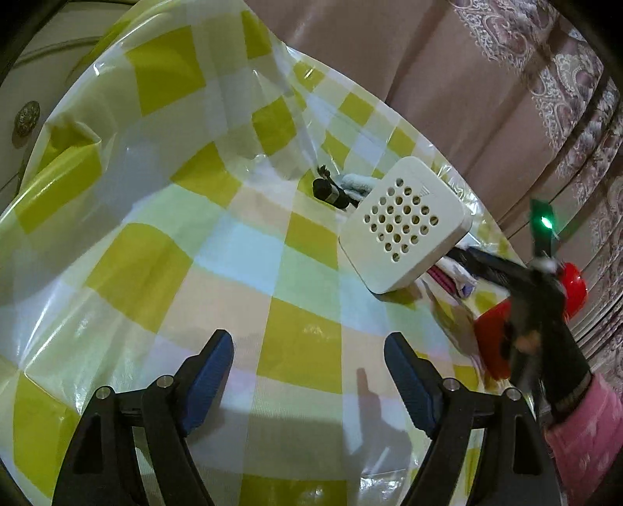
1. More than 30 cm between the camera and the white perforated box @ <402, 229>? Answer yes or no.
no
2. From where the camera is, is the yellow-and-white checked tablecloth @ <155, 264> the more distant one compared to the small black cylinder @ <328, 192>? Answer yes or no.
no
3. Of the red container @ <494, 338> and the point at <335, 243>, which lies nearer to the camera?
point at <335, 243>
